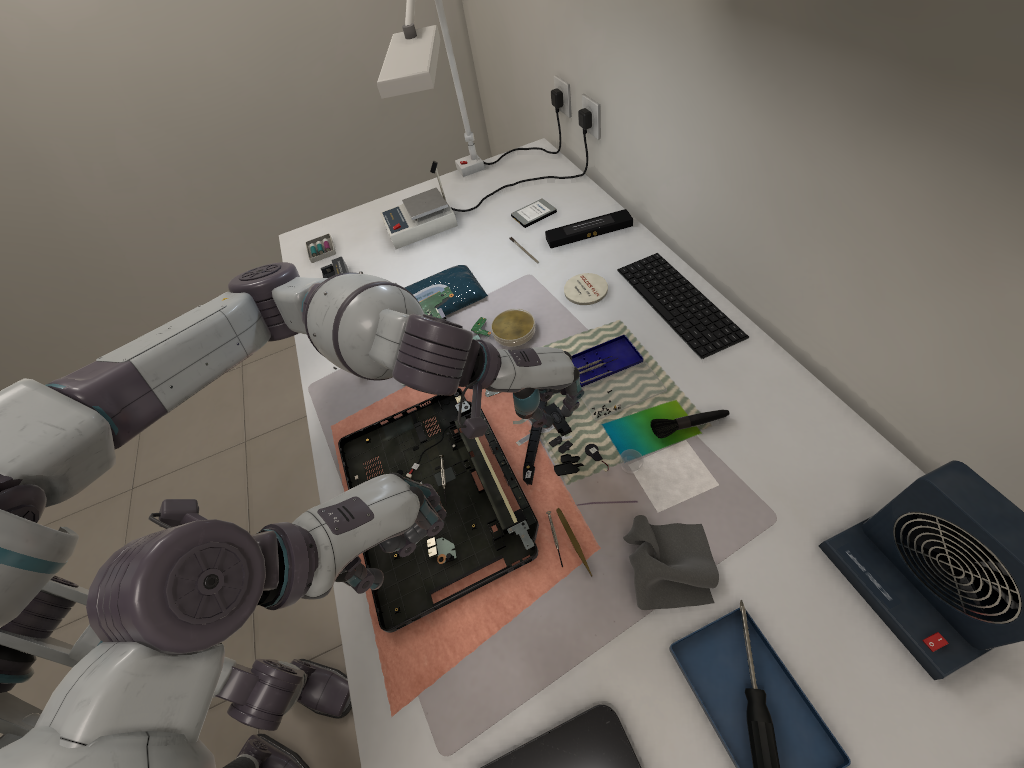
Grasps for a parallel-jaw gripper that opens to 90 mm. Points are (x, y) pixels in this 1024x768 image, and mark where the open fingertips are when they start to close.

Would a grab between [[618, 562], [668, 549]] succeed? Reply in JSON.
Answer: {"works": true}

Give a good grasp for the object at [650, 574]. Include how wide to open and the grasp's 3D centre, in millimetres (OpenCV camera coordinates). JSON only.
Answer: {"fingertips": [[619, 567], [670, 552]], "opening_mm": 76, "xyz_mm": [186, 246, 650]}

